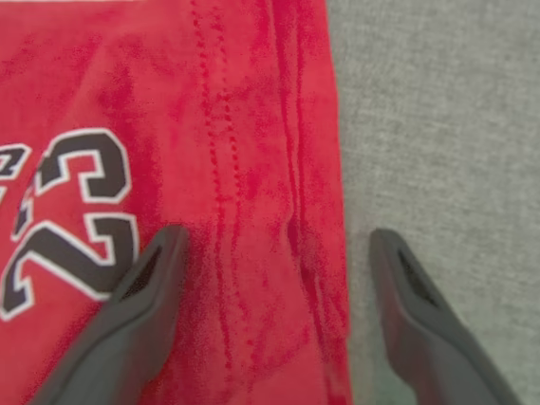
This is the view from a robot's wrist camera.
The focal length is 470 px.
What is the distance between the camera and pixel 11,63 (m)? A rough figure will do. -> 0.11 m.
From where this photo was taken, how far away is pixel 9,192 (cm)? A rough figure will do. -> 10 cm.
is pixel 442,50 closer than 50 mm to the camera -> No.
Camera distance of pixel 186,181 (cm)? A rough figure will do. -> 10 cm.
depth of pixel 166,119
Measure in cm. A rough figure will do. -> 11 cm.
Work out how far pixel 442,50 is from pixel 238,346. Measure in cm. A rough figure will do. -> 9 cm.
